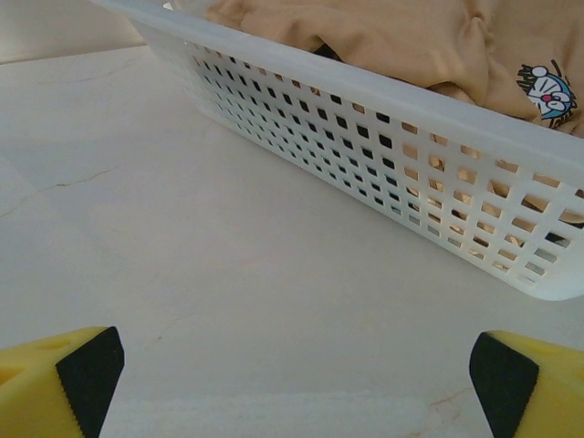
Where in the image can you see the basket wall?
(362, 105)

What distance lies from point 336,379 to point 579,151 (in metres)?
0.120

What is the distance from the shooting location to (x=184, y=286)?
7.65 inches

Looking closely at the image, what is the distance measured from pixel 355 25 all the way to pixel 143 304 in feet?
0.564

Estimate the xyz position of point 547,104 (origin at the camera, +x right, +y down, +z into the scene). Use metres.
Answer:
(0.124, -0.055, 0.171)

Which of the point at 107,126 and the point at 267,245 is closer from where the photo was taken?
the point at 267,245

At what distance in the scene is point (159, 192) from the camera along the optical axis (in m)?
0.246

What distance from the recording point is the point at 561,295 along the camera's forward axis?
145mm

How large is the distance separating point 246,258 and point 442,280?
10.2cm

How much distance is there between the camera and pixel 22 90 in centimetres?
38.0

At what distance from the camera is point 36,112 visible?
0.345 meters

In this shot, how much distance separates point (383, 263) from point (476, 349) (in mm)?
96

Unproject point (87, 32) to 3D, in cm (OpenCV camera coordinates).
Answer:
(-23.8, -21.8, 41.5)

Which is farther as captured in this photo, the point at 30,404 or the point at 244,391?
the point at 244,391

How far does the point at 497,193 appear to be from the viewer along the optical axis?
0.117 metres

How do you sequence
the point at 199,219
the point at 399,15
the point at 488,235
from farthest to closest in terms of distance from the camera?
the point at 199,219 → the point at 399,15 → the point at 488,235

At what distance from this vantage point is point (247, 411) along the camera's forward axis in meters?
0.150

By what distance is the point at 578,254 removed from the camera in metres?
0.113
